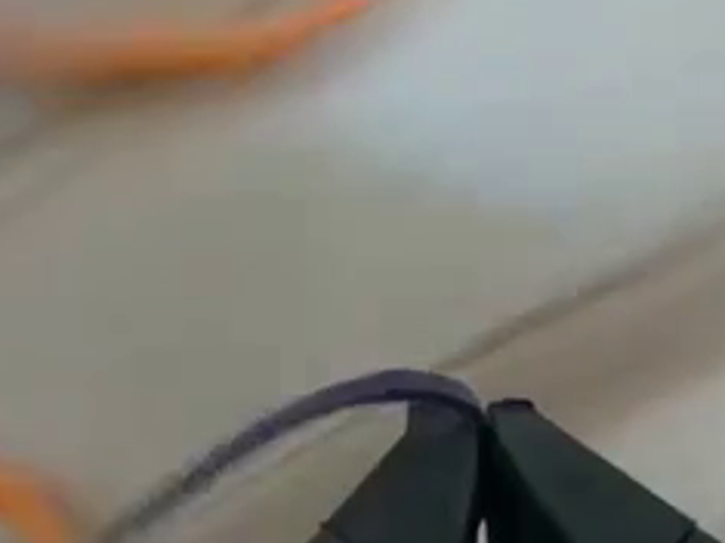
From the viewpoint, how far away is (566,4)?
140mm

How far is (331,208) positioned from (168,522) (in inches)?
1.98

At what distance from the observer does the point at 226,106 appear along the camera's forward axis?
135mm

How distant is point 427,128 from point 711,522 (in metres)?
0.077

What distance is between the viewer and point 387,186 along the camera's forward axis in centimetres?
14.0

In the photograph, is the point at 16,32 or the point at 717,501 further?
the point at 717,501

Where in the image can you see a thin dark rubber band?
(226,455)

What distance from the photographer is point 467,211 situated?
14.2 centimetres

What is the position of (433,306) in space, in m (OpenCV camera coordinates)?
(0.010, 0.005, 0.143)

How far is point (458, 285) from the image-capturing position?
143 millimetres

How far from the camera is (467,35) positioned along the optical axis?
0.138m

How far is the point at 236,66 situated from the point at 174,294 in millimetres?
32

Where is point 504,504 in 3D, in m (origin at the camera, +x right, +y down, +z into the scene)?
(0.013, 0.021, 0.088)

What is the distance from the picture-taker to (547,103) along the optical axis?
14.1 cm

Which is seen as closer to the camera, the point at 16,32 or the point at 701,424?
the point at 16,32

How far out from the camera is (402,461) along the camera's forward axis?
0.292 feet
